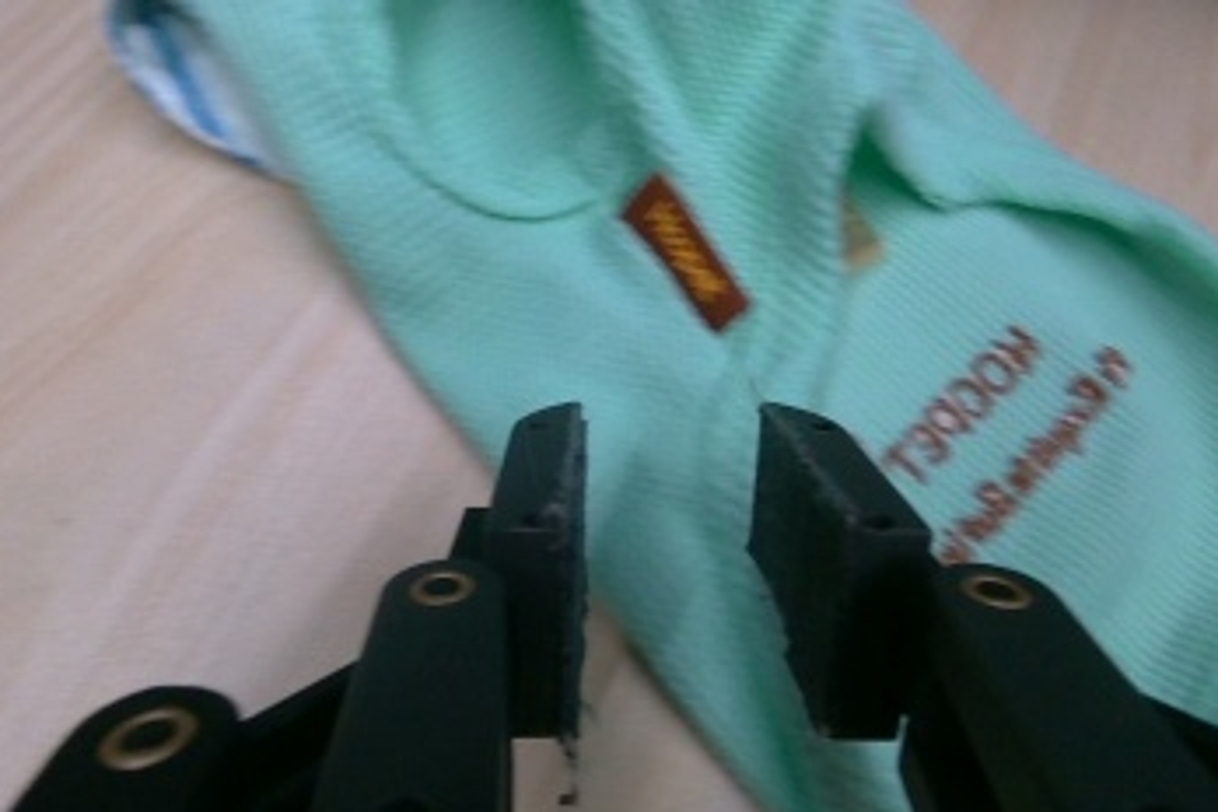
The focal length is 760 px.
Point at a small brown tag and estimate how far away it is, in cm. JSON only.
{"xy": [659, 218], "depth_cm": 14.5}
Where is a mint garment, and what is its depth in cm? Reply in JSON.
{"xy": [1076, 379], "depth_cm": 14.9}
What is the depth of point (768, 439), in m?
0.104
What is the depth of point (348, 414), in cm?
14.0
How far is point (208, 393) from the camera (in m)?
0.137
